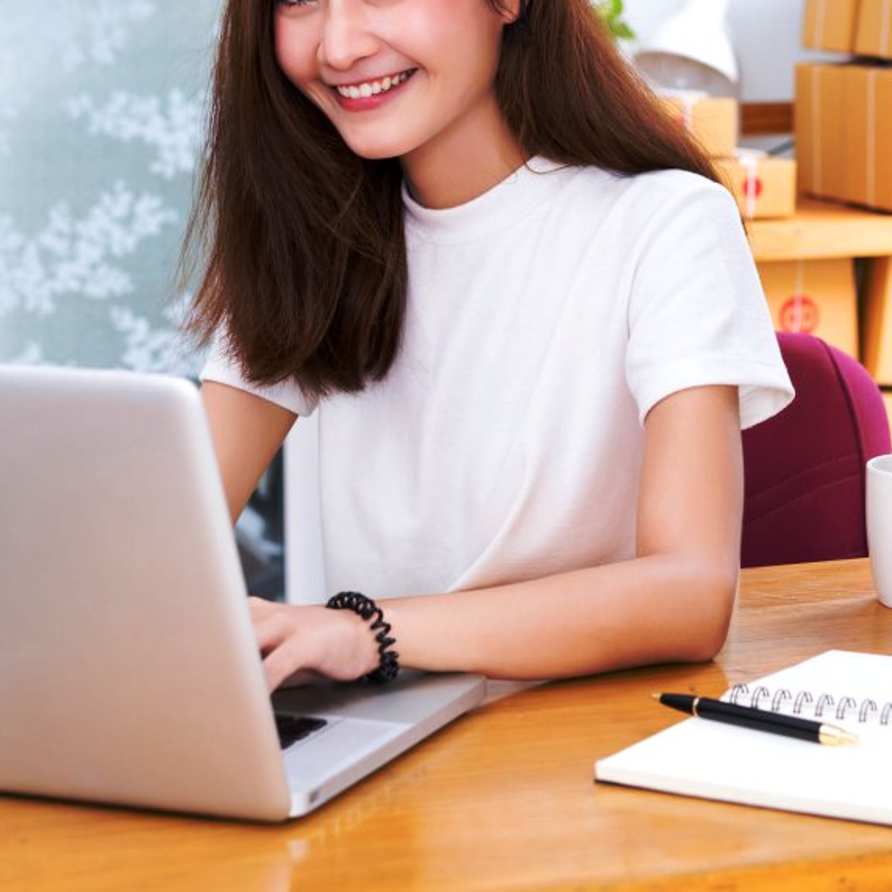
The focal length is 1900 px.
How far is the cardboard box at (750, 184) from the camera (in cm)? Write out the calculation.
Opposite edges: (714, 165), (796, 165)
Real size ≈ 12.1 cm
Size in pixels = 796 − 714 = 82 px
Distance = focal length × real size / size in pixels = 1900 × 12.1 / 82 = 280.4 cm
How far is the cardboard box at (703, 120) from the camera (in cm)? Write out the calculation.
Opposite edges: (662, 101), (738, 101)
Real size ≈ 11.4 cm
Size in pixels = 738 − 662 = 76 px
Distance = focal length × real size / size in pixels = 1900 × 11.4 / 76 = 285.0 cm
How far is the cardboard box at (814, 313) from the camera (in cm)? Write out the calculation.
Opposite edges: (765, 296), (857, 296)
Real size ≈ 14.0 cm
Size in pixels = 857 − 765 = 92 px
Distance = focal length × real size / size in pixels = 1900 × 14.0 / 92 = 289.1 cm
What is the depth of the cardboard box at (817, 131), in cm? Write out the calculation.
Opposite edges: (820, 62), (819, 198)
Real size ≈ 21.7 cm
Size in pixels = √((820 − 819)² + (198 − 62)²) = 136 px
Distance = focal length × real size / size in pixels = 1900 × 21.7 / 136 = 303.2 cm
